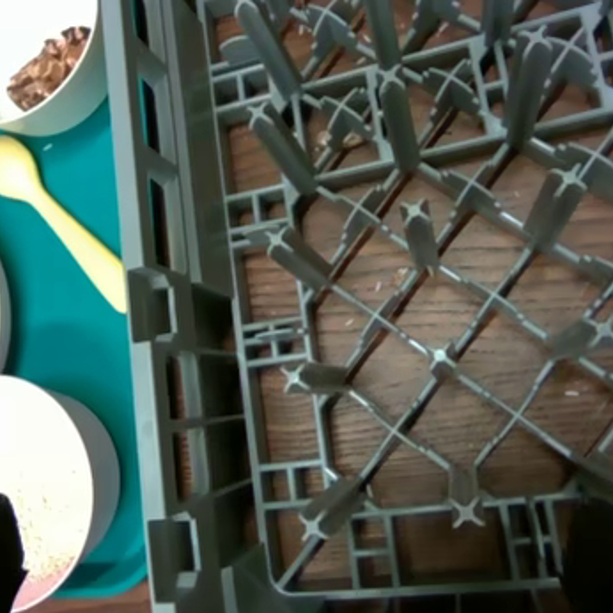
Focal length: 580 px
Which way to the dish rack located at (440, 319) from the tool tip, left or right?
The dish rack located at (440, 319)? right.
Approach-axis distance from fingertips to the dish rack located at (440, 319), please.
Looks like 0.19 metres.
